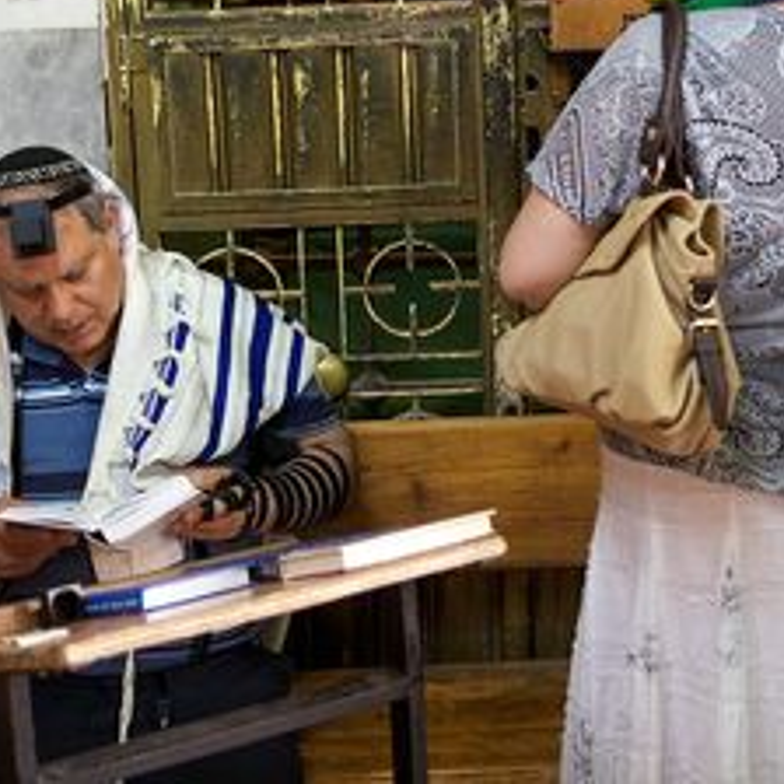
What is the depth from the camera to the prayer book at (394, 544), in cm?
221.1
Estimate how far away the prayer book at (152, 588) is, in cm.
211.7
